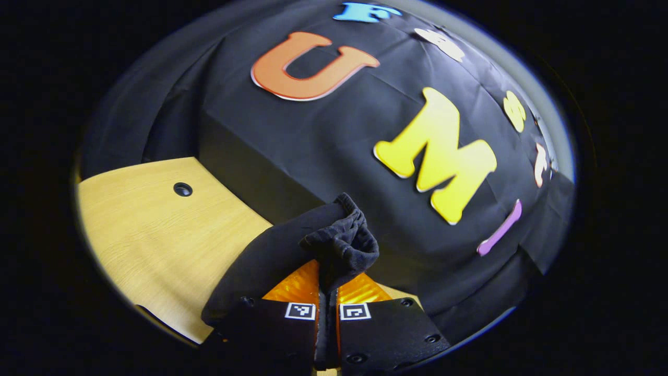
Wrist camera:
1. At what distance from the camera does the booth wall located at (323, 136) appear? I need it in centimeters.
35.3cm
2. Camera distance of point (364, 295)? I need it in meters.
0.081m
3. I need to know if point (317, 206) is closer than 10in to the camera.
No
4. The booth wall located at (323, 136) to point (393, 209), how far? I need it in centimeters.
26.2cm
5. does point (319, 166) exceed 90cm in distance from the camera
No
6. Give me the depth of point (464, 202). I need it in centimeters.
38.2cm
